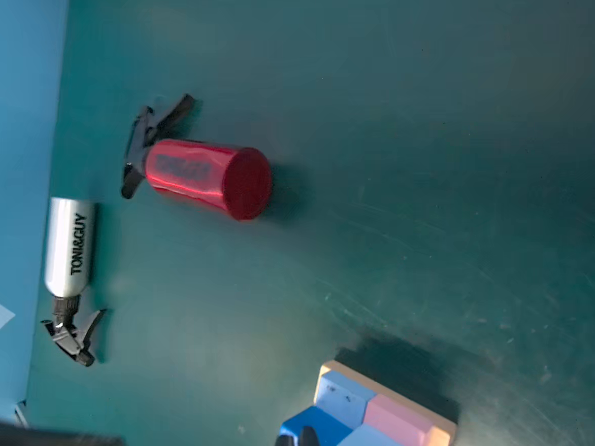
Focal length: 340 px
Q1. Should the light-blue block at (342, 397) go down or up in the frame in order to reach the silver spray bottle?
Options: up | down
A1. up

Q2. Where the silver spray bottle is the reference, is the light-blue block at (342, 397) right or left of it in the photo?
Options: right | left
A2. right

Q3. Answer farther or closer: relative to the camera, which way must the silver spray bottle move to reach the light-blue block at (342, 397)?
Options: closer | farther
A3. closer

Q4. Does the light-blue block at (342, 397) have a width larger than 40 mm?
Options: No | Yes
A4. No

